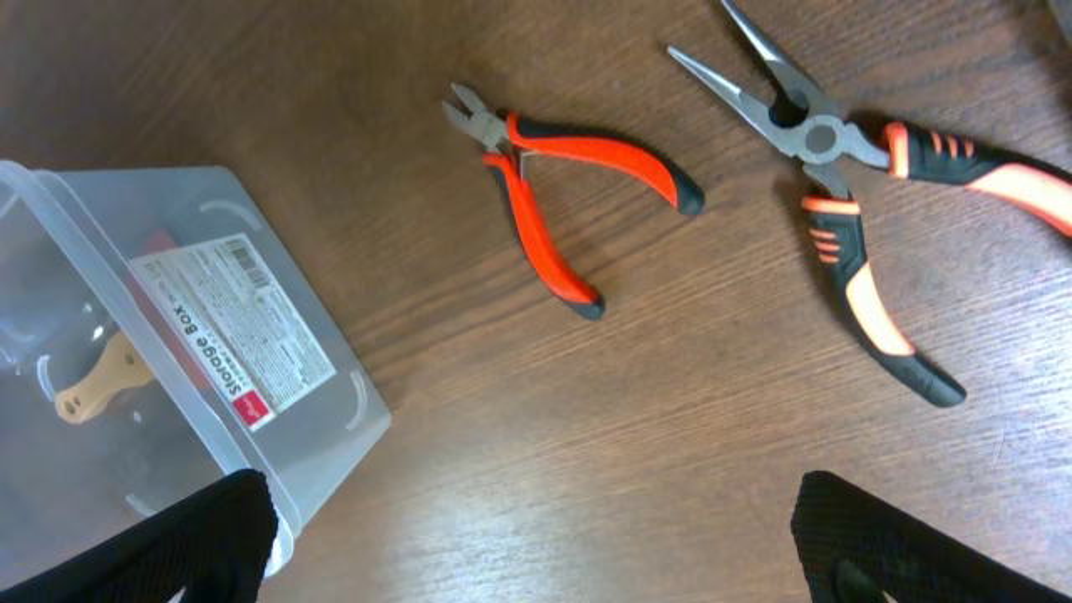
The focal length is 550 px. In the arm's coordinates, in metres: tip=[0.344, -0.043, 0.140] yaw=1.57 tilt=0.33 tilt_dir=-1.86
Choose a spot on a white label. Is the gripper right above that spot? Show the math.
White label: pixel (210, 282)
Spot straight below the gripper: (646, 271)
Gap right in the picture ~ -0.180 m
Gap up in the picture ~ -0.007 m
Picture right, in the arm's axes = (cos(yaw), sin(yaw)) = (cos(1.57), sin(1.57)) = (0.001, 1.000)
Picture up, in the arm's axes = (-sin(yaw), cos(yaw)) = (-1.000, 0.001)
Move = gap right * picture right + gap up * picture up = -0.180 * (0.001, 1.000) + (-0.007) * (-1.000, 0.001) = (0.007, -0.180) m
Target = tip + move = (0.344, -0.043) + (0.007, -0.180) = (0.351, -0.223) m
Length of the move = sqrt(0.007**2 + (-0.180)**2) = 0.180 m
Lined up (within 0.02 m)? 0.180 >= 0.02, so no
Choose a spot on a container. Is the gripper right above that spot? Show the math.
Container: pixel (185, 377)
Spot straight below the gripper: (646, 271)
Gap right in the picture ~ -0.159 m
Gap up in the picture ~ -0.032 m
Picture right, in the arm's axes = (cos(yaw), sin(yaw)) = (cos(1.57), sin(1.57)) = (0.001, 1.000)
Picture up, in the arm's axes = (-sin(yaw), cos(yaw)) = (-1.000, 0.001)
Move = gap right * picture right + gap up * picture up = -0.159 * (0.001, 1.000) + (-0.032) * (-1.000, 0.001) = (0.032, -0.159) m
Target = tip + move = (0.344, -0.043) + (0.032, -0.159) = (0.376, -0.202) m
Length of the move = sqrt(0.032**2 + (-0.159)**2) = 0.162 m
Lined up (within 0.02 m)? 0.162 >= 0.02, so no
